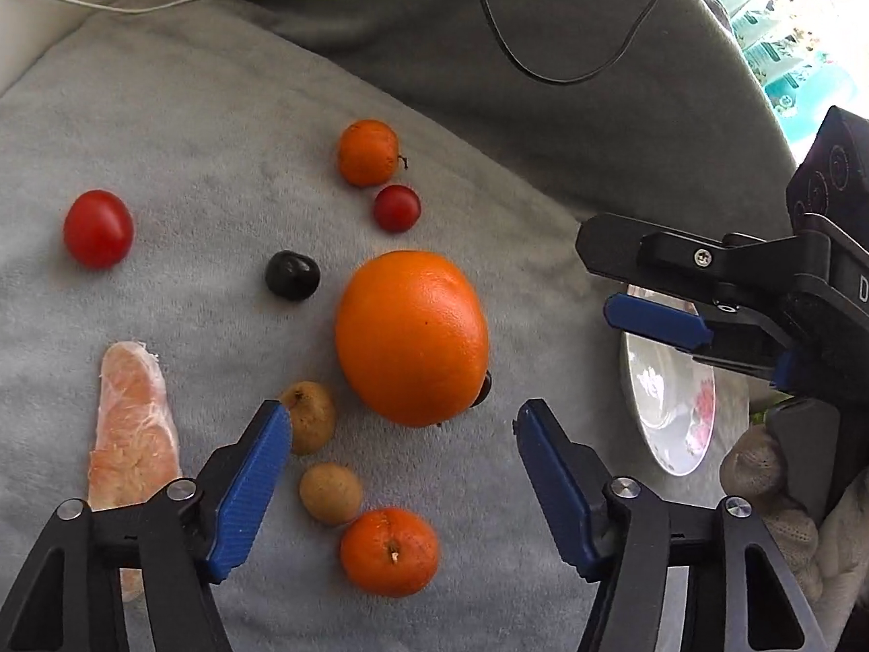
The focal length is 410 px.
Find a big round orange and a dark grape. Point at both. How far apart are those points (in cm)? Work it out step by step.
Big round orange: pixel (410, 336), depth ≈ 14.9 cm
Dark grape: pixel (293, 275), depth ≈ 16.9 cm
Offset in the image plane ≈ 5.4 cm
Depth offset = 16.9 - 14.9 = 2.0 cm
Total distance = sqrt(offset in the image plane^2 + depth offset^2) = sqrt(5.4^2 + 2.0^2) = 5.8 cm
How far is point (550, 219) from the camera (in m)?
0.29
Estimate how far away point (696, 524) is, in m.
0.06
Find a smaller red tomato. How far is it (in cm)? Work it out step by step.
Pixel: (396, 207)
Edges: (385, 231), (408, 186)
Size in pixels = sqrt((408 - 385)^2 + (231 - 186)^2) = 51 px
True size ≈ 2.6 cm
Distance = focal length * true size / size in pixels = 410 * 2.6 / 51 = 20.9 cm
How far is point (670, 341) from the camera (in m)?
0.17
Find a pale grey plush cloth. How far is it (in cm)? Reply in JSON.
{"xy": [158, 118], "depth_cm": 16.9}
